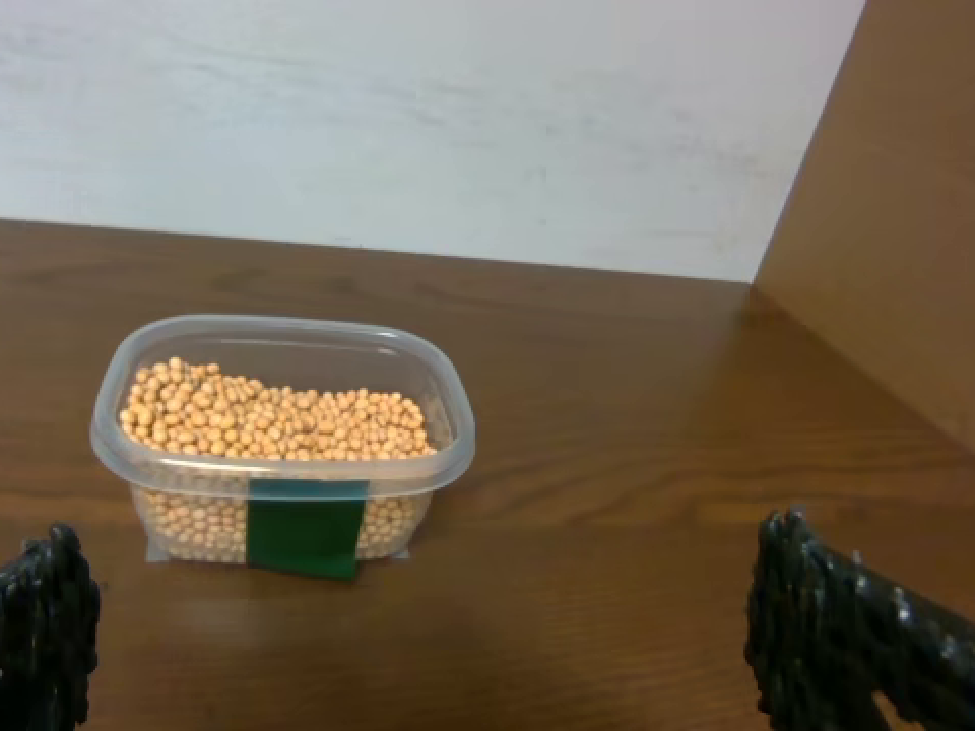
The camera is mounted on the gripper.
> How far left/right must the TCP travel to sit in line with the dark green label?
left 4.7 cm
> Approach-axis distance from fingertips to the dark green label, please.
15.0 cm
